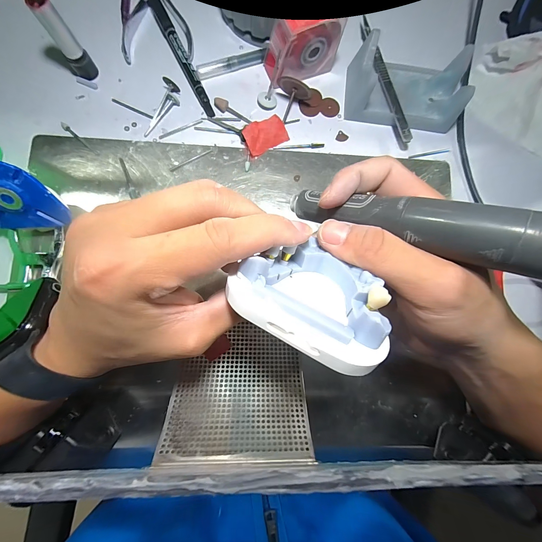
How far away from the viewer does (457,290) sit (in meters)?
0.11

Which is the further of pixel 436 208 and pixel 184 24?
pixel 184 24

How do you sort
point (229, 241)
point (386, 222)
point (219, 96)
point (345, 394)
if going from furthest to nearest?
point (219, 96), point (345, 394), point (386, 222), point (229, 241)

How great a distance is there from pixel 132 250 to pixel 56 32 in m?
0.24

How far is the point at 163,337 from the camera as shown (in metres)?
0.12

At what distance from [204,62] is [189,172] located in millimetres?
110

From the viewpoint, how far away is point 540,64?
0.26m

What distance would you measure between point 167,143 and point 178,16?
0.13 meters

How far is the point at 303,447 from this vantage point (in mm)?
159

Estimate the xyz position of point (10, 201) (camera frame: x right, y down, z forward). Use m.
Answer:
(-0.191, -0.051, 0.182)

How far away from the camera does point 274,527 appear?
0.21 m

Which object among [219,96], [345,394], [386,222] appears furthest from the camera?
[219,96]

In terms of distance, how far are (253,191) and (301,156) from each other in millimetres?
59

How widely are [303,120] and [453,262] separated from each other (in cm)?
20.2

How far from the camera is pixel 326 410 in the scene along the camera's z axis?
0.21m

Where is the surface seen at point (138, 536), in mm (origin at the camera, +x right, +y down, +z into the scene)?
(-101, 202, 190)

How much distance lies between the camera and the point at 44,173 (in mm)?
223

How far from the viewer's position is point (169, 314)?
4.60 inches

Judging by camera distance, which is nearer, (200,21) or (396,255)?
(396,255)

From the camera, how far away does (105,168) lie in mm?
227

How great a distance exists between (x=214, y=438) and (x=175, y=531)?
10.6 cm

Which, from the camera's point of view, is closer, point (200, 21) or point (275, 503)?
point (275, 503)

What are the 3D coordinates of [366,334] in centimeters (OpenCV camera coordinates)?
(4.1, 2.7, 10.7)
